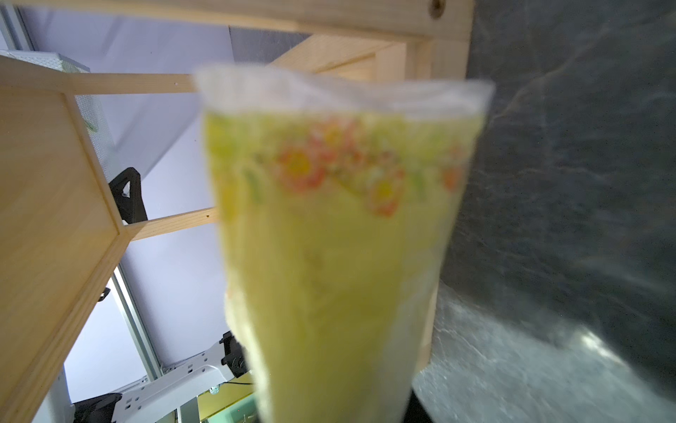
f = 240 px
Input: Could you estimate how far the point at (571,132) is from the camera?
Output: I'd say 6.8 centimeters.
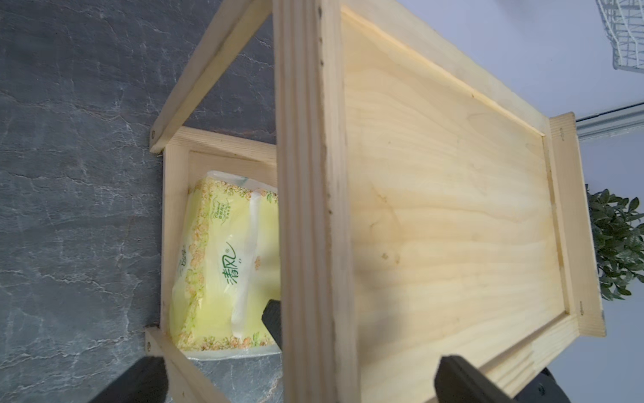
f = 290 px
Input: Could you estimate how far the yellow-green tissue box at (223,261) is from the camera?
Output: I'd say 22.5 centimeters.
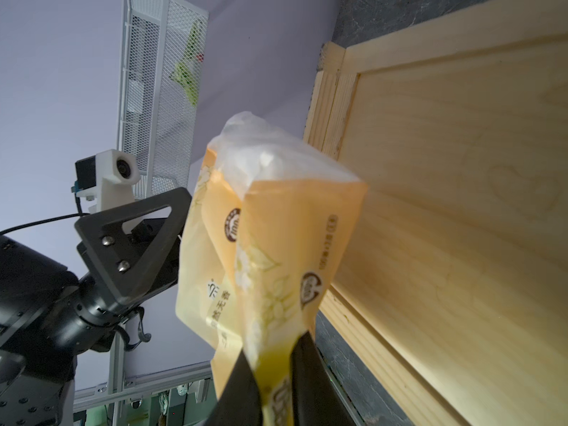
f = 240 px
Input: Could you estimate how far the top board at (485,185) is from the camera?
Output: I'd say 10.2 centimeters.
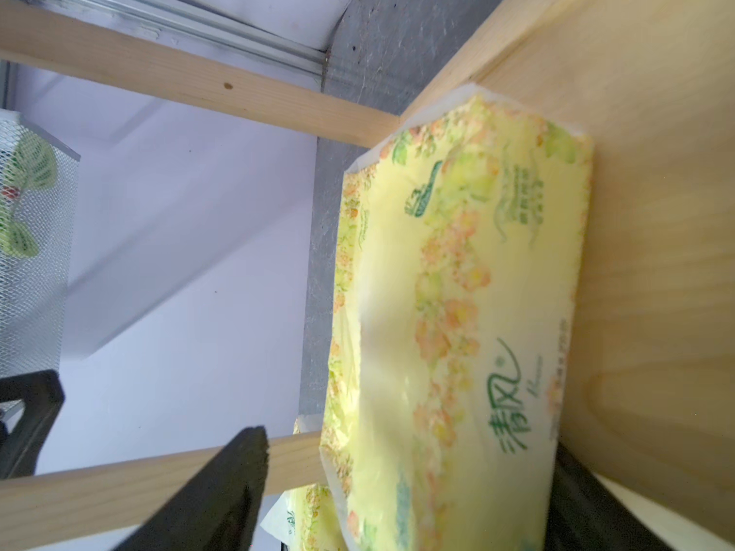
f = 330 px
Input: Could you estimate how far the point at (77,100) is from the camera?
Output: I'd say 44.6 centimeters.
